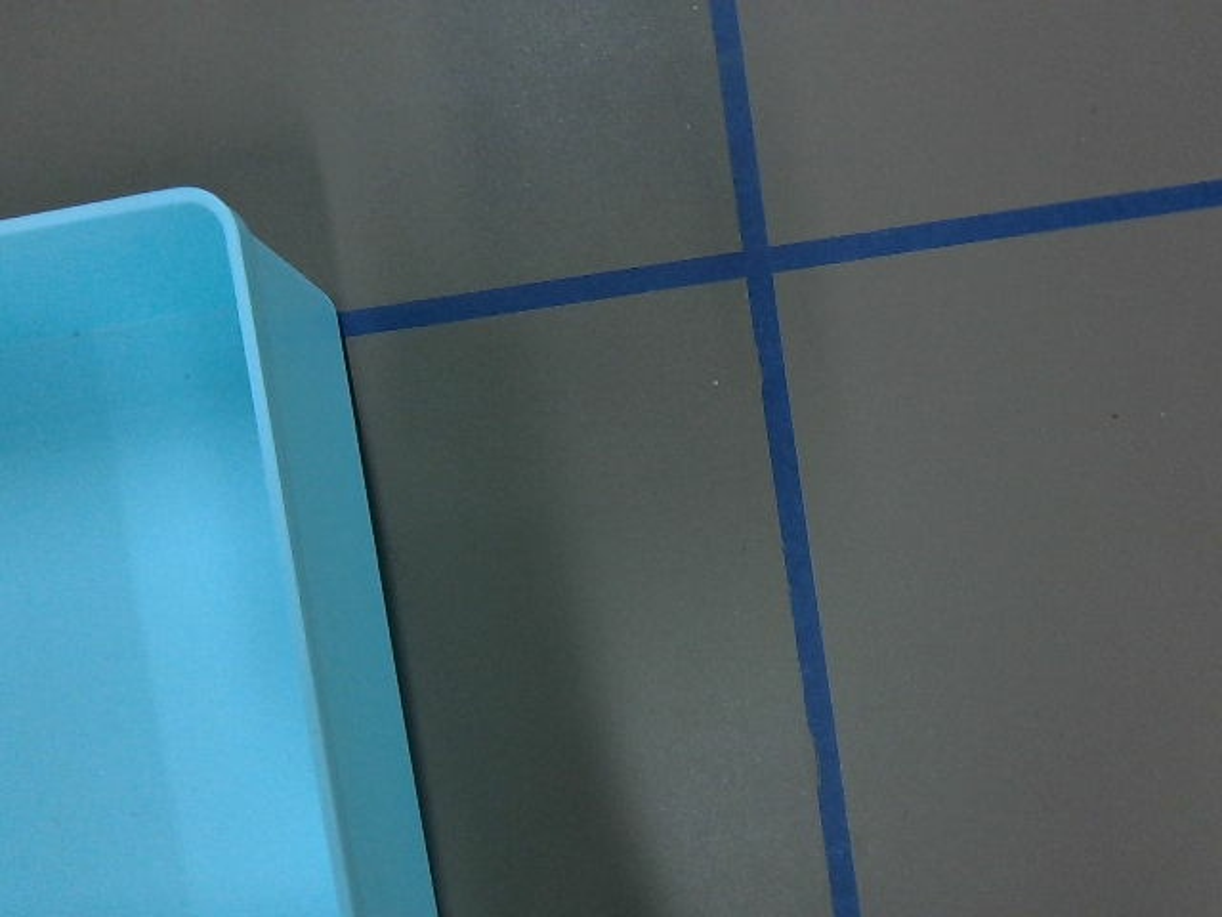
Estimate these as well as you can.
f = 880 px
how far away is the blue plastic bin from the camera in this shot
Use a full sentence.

Seen from the camera, the blue plastic bin lies at a depth of 35.2 cm.

